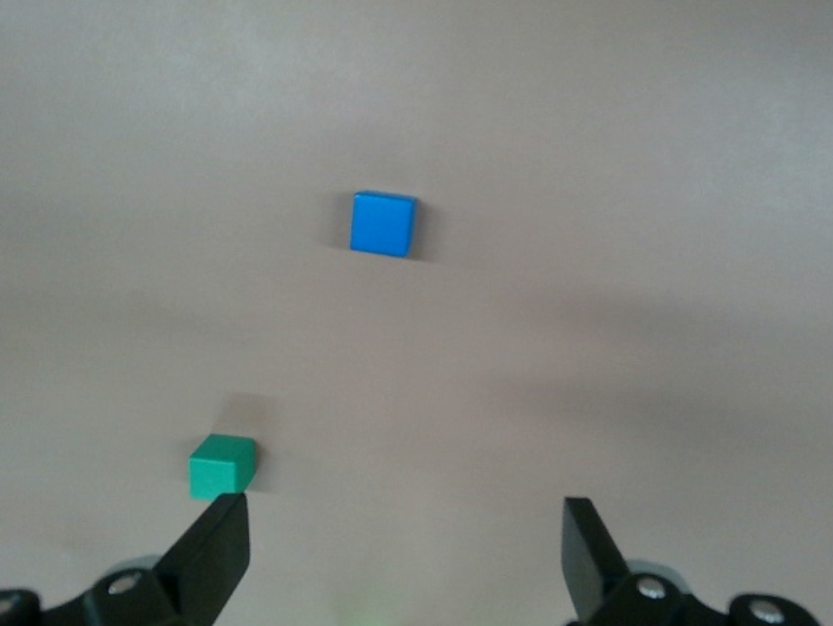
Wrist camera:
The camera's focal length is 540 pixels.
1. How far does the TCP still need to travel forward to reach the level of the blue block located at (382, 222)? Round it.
0.33 m.
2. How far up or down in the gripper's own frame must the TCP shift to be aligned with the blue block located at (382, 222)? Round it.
It's 0.10 m up.
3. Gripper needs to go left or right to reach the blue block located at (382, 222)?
Easy: left.
